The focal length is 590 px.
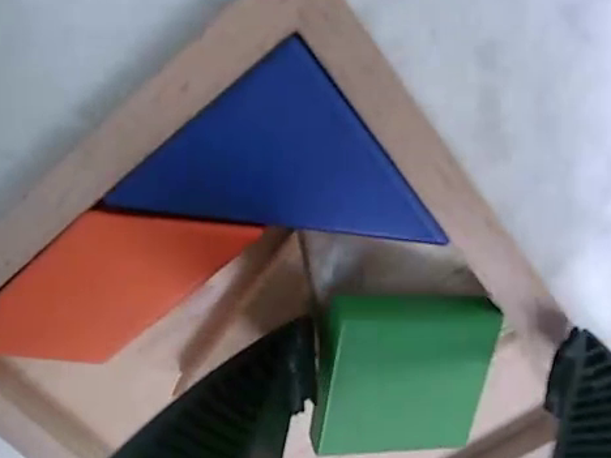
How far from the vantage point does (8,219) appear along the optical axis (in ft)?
0.39

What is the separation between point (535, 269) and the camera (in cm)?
12.3

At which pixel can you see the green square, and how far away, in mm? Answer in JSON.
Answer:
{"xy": [404, 373], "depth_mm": 122}

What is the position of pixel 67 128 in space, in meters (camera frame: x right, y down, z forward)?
(-0.045, -0.019, 0.118)

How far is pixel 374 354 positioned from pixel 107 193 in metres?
0.06

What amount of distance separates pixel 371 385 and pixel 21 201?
78 mm

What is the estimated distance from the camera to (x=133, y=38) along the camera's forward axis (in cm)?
11.1

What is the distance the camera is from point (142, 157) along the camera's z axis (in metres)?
0.11

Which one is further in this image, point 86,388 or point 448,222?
point 86,388

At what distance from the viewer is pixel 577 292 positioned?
12.5 cm

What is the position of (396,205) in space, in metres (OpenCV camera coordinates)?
(0.018, -0.005, 0.113)

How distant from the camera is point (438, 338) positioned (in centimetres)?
12.0

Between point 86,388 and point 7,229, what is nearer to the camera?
point 7,229

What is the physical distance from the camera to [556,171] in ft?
0.38

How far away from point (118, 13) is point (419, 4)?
5.4 cm

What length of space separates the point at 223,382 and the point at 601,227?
8.3 cm

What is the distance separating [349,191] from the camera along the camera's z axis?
0.369ft

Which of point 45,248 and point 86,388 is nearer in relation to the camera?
point 45,248

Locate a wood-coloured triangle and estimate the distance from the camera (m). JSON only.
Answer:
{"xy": [260, 300], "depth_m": 0.128}
